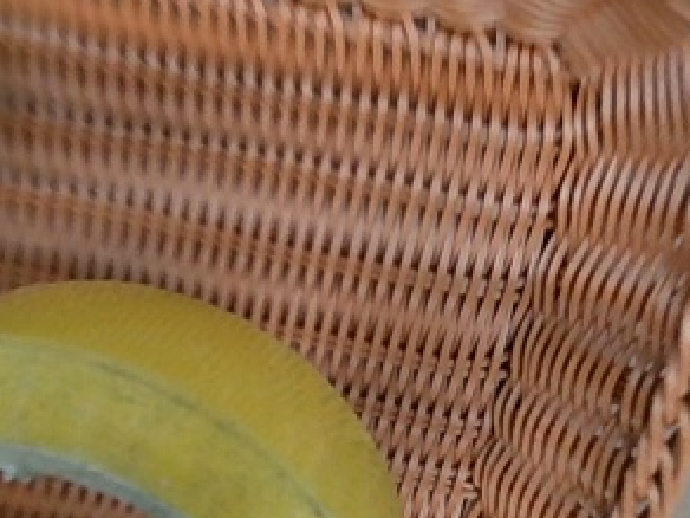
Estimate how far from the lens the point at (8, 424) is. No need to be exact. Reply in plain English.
The point at (8, 424) sits about 5 in away.
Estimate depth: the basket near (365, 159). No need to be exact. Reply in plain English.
The depth is 10 in.
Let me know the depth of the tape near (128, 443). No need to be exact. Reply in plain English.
About 5 in.
